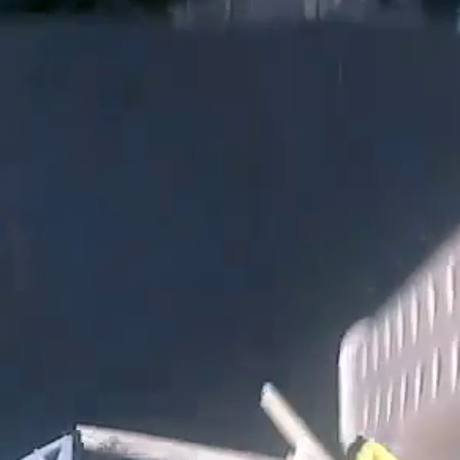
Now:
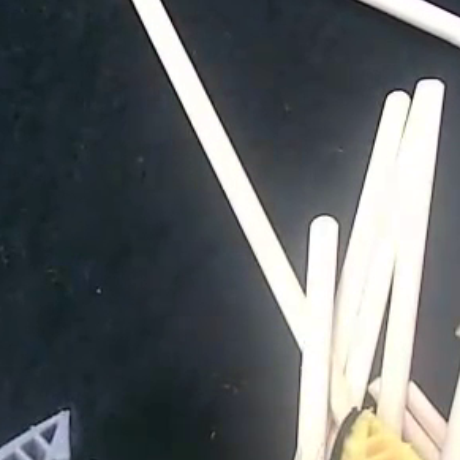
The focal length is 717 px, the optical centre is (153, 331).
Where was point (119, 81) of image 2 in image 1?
out of view
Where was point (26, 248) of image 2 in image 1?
out of view
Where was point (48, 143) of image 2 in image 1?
out of view
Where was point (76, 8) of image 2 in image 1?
out of view
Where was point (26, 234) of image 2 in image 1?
out of view
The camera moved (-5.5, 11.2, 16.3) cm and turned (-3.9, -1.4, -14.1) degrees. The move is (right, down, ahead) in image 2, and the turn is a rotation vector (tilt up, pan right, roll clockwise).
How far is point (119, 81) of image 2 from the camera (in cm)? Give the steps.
Same point in image 1: out of view, so can't triangulate
Depth by eye ~ 17.1 cm
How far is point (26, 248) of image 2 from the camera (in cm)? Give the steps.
Same point in image 1: out of view, so can't triangulate
Depth by eye ~ 16.1 cm
